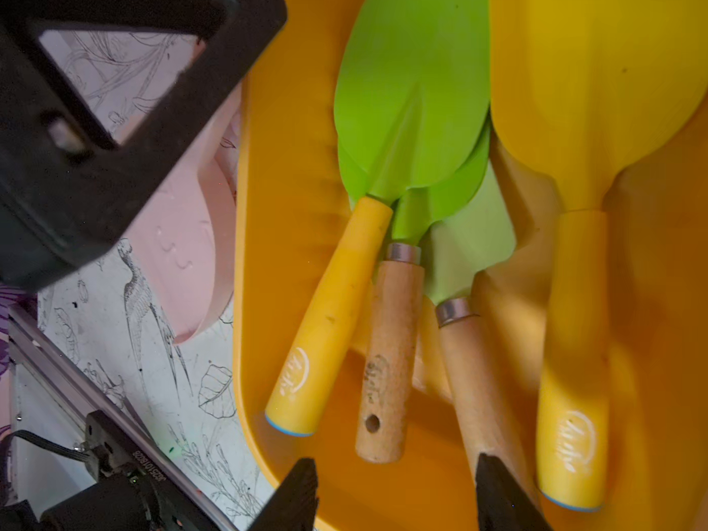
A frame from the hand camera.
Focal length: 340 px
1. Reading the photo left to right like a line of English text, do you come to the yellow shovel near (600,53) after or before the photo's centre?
after
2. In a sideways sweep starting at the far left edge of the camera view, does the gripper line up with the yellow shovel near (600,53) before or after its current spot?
after
